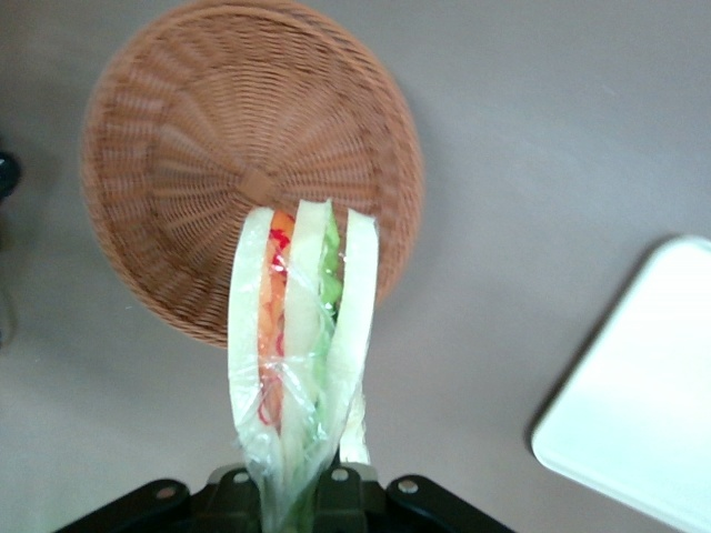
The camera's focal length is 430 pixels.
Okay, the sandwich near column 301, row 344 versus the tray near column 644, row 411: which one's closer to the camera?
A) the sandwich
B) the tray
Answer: A
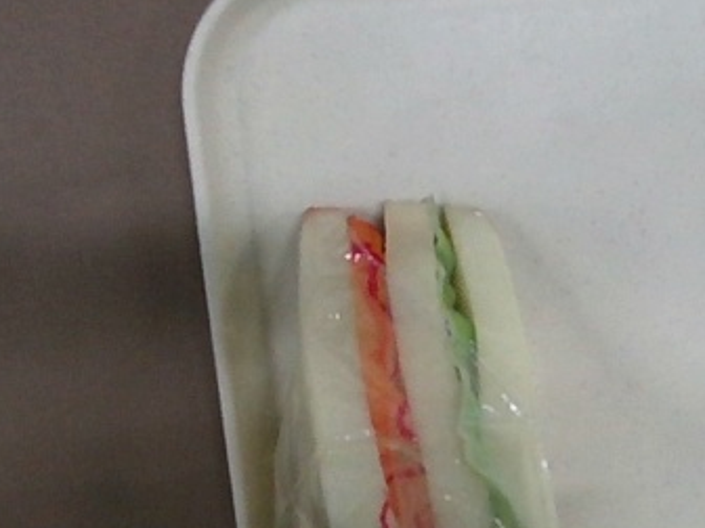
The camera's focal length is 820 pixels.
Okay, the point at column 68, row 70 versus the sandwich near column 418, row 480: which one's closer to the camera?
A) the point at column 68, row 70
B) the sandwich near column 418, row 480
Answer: B
